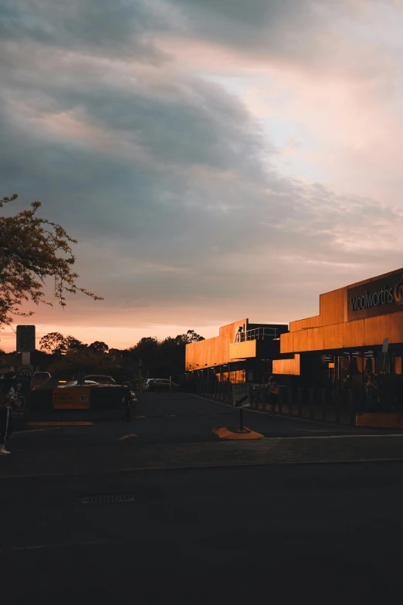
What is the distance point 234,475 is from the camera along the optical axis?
10961mm

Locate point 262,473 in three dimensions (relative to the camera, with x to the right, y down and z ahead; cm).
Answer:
(103, 291, 1116)

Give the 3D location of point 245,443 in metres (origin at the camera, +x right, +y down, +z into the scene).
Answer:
(1.00, 3.19, 14.76)

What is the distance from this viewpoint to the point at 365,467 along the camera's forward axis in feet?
38.8

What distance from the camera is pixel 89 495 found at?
9461 millimetres

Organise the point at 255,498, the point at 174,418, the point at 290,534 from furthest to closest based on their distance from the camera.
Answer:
the point at 174,418 → the point at 255,498 → the point at 290,534

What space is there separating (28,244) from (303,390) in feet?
99.6

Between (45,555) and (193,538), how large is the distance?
59.3 inches

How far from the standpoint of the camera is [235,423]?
2439 centimetres

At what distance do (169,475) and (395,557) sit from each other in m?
5.67

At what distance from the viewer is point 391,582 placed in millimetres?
5246

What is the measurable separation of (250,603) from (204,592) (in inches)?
16.4

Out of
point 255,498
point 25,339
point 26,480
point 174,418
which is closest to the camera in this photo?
point 255,498

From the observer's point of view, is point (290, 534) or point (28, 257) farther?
point (28, 257)

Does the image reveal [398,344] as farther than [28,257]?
Yes

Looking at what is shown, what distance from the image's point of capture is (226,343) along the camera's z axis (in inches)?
2980

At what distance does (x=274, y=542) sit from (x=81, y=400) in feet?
71.3

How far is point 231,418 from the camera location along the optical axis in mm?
27047

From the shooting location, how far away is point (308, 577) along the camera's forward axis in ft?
17.7

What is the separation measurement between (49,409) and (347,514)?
2117 centimetres

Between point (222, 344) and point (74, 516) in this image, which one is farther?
point (222, 344)

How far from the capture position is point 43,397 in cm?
2747

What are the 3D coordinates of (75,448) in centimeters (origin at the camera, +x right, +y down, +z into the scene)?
(-276, 320, 1432)
